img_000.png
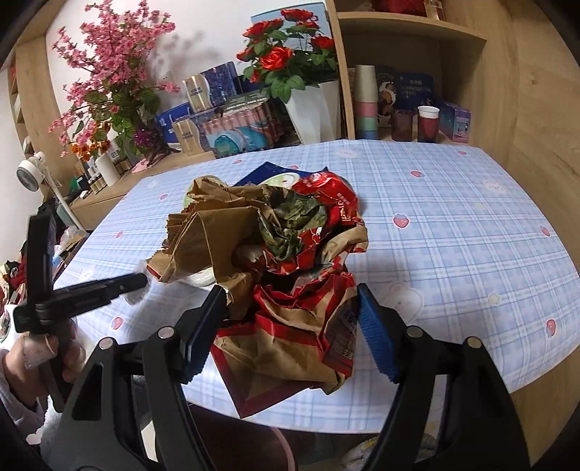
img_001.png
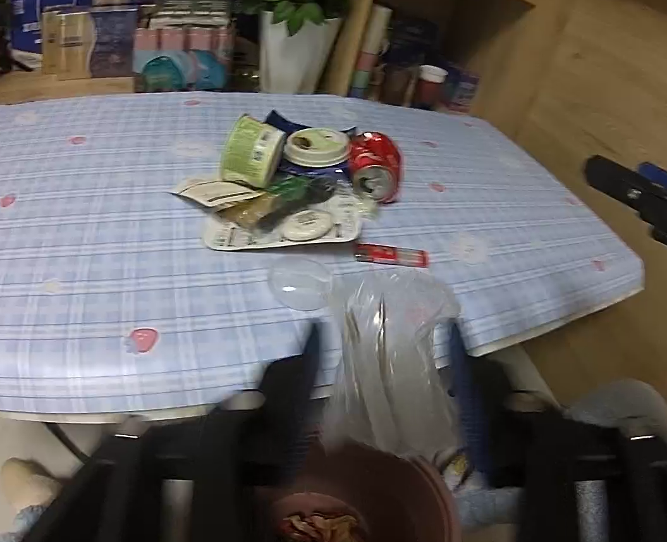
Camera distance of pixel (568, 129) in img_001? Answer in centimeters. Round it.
80 centimeters
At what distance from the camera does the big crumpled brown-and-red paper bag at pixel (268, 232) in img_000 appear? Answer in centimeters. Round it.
14 centimeters
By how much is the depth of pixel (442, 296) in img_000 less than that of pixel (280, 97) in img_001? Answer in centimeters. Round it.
51 centimeters
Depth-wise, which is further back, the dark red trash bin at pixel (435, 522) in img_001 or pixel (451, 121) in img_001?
Pixel (451, 121) in img_001
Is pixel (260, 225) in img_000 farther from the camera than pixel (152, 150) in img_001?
No
